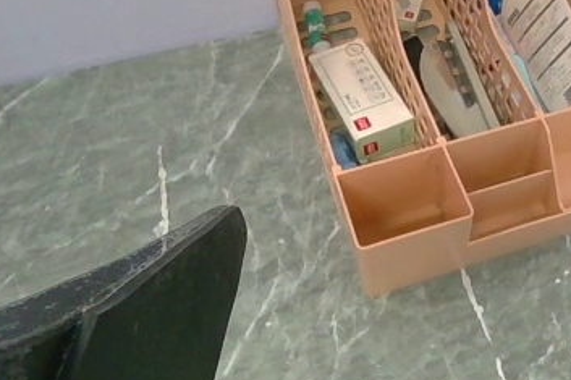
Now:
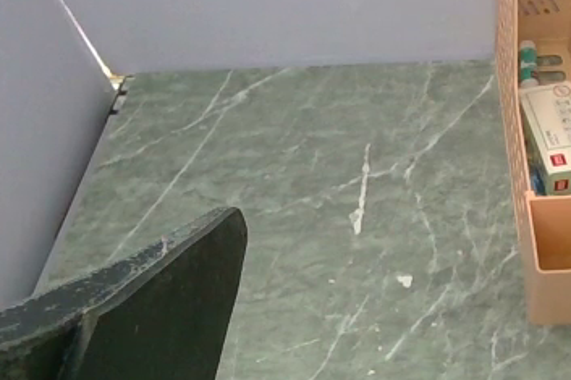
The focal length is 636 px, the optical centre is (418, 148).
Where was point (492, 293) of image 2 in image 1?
[323, 275]
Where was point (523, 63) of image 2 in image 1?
[311, 27]
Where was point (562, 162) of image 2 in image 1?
[366, 125]
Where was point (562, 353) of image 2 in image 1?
[403, 317]
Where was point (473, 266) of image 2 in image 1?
[298, 251]
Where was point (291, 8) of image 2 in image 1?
[31, 10]
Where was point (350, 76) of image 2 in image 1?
[124, 74]
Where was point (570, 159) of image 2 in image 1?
[374, 120]
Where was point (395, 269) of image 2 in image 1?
hidden
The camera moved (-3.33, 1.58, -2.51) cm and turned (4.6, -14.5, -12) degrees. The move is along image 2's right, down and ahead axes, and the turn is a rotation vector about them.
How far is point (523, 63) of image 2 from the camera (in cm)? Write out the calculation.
Match in image 1: (311, 27)
Lens distortion: small
With the camera's turn undone = (311, 27) rotated by (-4.6, 14.5, 12) degrees = (494, 77)
Shift in x = 494 - 523 = -29 px
Pixels from centre = 494 - 418 = 76 px
Depth = (focal length * move right - pixels from centre * move ahead) / shift = (636 * (-3.33) - 76 * (-2.51)) / (-29) = (-2117.88 - (-190.76)) / (-29) = -1927.12 / (-29) = 66.5 cm
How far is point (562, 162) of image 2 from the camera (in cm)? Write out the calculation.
Match in image 1: (366, 125)
Lens distortion: small
With the camera's turn undone = (366, 125) rotated by (-4.6, 14.5, 12) degrees = (528, 183)
Shift in x = 528 - 562 = -34 px
Pixels from centre = 528 - 418 = 110 px
Depth = (focal length * move right - pixels from centre * move ahead) / shift = (636 * (-3.33) - 110 * (-2.51)) / (-34) = (-2117.88 - (-276.1)) / (-34) = -1841.78 / (-34) = 54.2 cm
